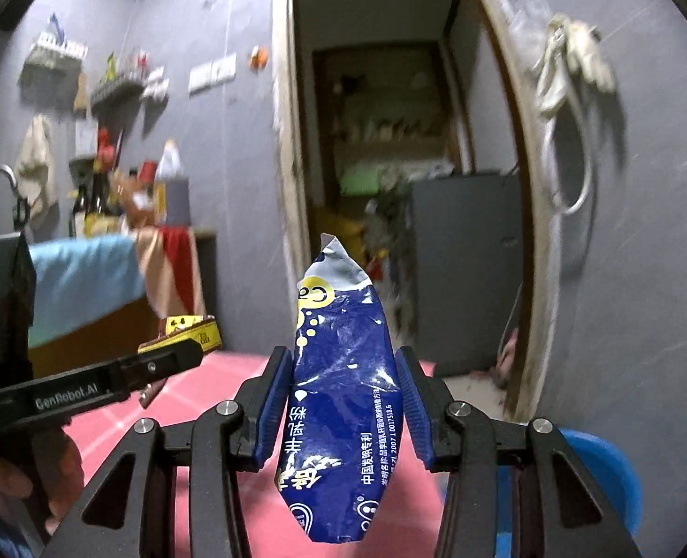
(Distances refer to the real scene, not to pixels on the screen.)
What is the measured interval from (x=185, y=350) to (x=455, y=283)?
1.060 meters

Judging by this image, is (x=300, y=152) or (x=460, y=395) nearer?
(x=300, y=152)

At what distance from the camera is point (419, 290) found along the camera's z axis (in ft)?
3.555

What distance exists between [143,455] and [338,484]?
60 millimetres

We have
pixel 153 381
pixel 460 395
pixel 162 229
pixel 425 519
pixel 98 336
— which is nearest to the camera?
pixel 153 381

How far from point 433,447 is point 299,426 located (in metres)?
0.049

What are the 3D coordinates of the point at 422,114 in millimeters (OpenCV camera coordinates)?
(562, -1163, 1744)

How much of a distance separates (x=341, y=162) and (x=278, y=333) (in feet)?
4.777

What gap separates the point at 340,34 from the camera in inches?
60.20

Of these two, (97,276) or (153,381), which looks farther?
(97,276)

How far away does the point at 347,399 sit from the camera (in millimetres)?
102

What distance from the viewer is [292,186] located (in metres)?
0.723

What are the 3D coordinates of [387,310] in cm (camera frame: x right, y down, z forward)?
(26.0, 18.6, 167.7)

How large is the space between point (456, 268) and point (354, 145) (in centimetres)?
125.3

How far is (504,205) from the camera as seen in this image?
1.000 metres

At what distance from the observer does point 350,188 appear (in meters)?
1.799

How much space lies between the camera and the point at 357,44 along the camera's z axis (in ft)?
5.446

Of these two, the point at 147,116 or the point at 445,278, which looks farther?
the point at 445,278

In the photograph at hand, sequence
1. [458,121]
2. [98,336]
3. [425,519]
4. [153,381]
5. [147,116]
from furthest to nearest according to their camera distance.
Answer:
[458,121]
[147,116]
[98,336]
[425,519]
[153,381]

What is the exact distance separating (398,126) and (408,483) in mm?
2059

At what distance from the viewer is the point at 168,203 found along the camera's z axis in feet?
1.931

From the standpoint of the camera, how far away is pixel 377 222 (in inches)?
66.17

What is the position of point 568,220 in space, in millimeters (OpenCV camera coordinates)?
(635, -165, 616)
